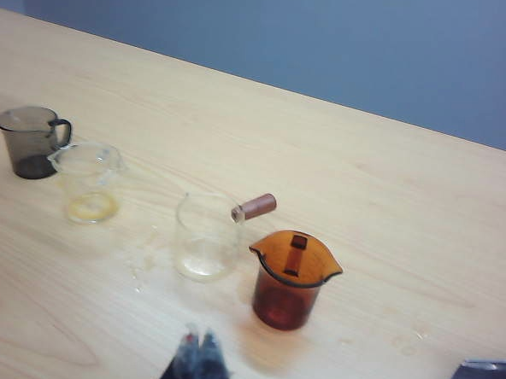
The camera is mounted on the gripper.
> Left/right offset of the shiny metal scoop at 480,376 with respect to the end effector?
right by 17.8 centimetres
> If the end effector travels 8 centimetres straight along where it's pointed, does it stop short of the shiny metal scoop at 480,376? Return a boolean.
true
